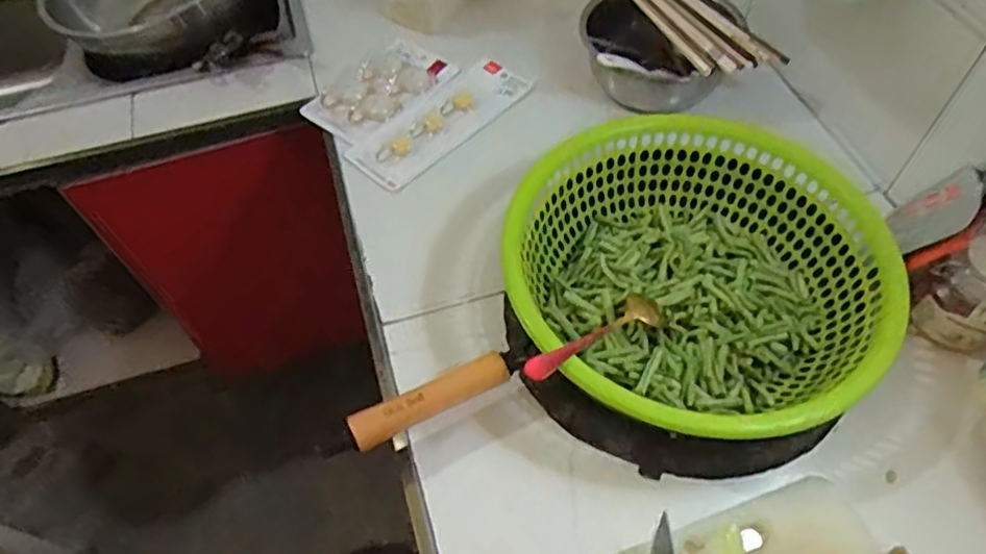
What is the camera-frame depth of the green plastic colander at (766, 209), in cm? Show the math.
Opposite edges: (501, 271), (906, 271)
Actual size across the line of sight ≈ 40.1 cm
Size in the image = 906 − 501 = 405 px
Focal length ≈ 660 px
Depth = focal length × actual size / size in the image = 660 × 40.1 / 405 = 65.3 cm
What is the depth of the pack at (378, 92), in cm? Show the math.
Opposite edges: (320, 127), (433, 54)
Actual size across the line of sight ≈ 18.3 cm
Size in the image = √((433 − 320)² + (127 − 54)²) = 135 px
Depth = focal length × actual size / size in the image = 660 × 18.3 / 135 = 89.5 cm
